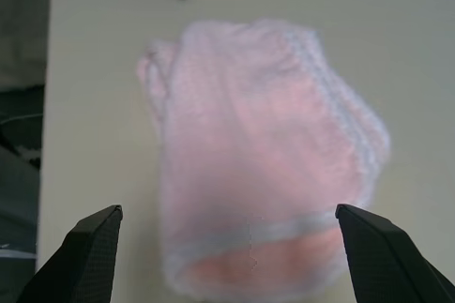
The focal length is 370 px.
**Question:** Set the gripper width for the pink cloth at pixel column 270, row 142: how wide is it in cm?
**Answer:** 14.7

**Question:** Estimate how far from the lens the pink cloth at pixel column 270, row 142 is. (in cm)
**Answer:** 22.6

